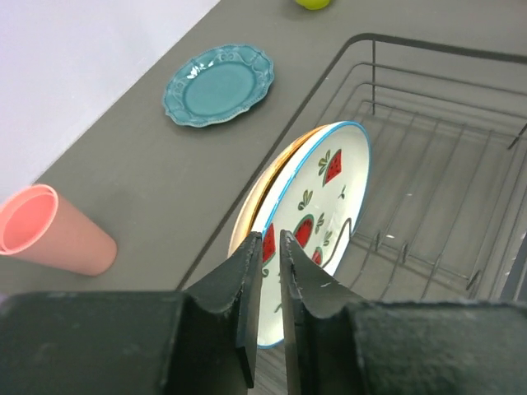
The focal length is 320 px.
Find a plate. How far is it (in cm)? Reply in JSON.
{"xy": [227, 78], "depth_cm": 58.5}
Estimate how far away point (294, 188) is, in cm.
24.0
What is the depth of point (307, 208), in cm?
27.3
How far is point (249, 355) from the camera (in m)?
0.093
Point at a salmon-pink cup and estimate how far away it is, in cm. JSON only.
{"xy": [44, 230], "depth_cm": 34.0}
